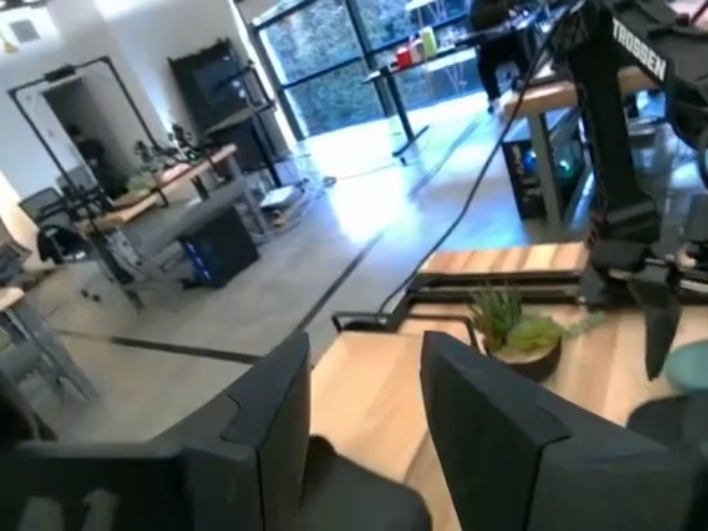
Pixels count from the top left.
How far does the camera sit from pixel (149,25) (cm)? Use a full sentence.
The estimated depth of pixel (149,25) from the camera is 451.5 cm.

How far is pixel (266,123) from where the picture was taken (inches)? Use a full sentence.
Pixel (266,123) sits 197.6 in from the camera.

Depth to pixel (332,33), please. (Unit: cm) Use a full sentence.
From the lens, pixel (332,33) is about 506.4 cm away.

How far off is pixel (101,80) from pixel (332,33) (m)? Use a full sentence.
Pixel (332,33) and pixel (101,80) are 2.420 m apart.

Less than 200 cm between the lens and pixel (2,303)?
no

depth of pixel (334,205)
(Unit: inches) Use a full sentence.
Pixel (334,205) lies at roughly 165.7 in from the camera.

